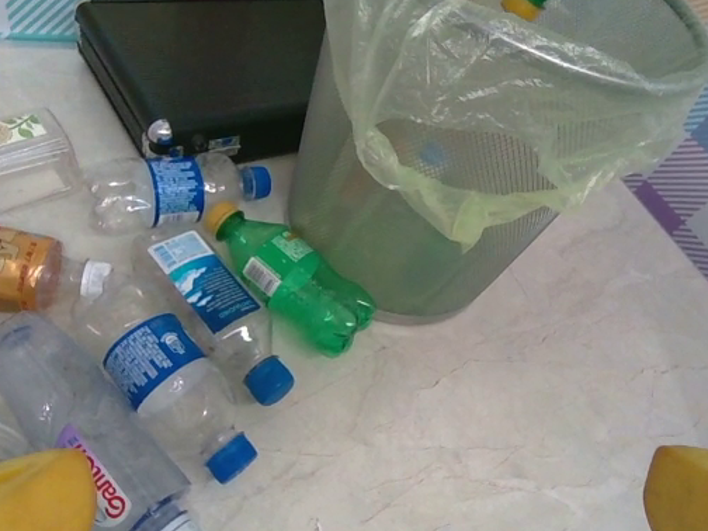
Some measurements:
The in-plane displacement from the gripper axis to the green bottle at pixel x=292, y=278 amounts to 0.055 metres to the left and 0.121 metres down.
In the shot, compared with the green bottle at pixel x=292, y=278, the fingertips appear lower.
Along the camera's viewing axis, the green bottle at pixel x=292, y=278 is 0.428 metres out.
